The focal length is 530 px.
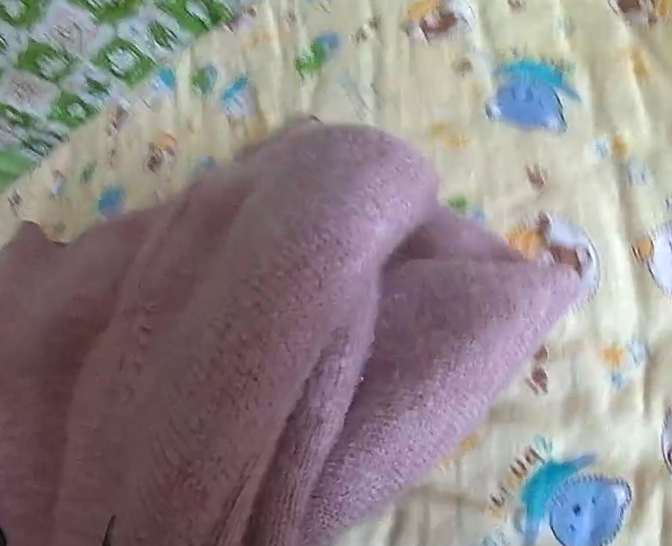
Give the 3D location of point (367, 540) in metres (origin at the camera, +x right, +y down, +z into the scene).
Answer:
(0.013, 0.079, 0.147)

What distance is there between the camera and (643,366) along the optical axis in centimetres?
13.9

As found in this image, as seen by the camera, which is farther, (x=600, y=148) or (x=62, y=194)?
(x=62, y=194)

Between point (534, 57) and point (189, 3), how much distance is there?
21.9 cm

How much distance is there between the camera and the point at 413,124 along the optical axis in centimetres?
19.5

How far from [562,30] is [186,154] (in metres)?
0.21

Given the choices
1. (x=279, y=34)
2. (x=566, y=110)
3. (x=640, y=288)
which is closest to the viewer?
(x=640, y=288)

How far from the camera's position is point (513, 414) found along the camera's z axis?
150mm

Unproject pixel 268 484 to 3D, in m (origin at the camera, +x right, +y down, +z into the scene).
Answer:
(-0.011, 0.037, 0.089)

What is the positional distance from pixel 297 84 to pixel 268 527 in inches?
8.17

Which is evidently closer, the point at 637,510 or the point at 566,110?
the point at 637,510

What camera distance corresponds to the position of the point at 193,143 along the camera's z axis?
0.29m

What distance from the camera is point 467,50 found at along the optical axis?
19.3cm

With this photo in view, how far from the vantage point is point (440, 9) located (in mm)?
206

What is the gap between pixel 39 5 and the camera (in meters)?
0.29

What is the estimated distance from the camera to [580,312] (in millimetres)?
152

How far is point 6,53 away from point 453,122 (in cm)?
31.8

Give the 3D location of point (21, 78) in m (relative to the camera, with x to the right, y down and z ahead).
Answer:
(-0.225, -0.165, 0.341)

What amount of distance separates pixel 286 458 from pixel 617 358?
0.357 ft

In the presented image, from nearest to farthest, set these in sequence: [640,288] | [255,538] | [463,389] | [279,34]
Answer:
[255,538]
[463,389]
[640,288]
[279,34]

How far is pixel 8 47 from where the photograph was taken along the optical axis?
0.31m

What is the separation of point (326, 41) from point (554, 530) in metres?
0.22

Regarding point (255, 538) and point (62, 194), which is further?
point (62, 194)
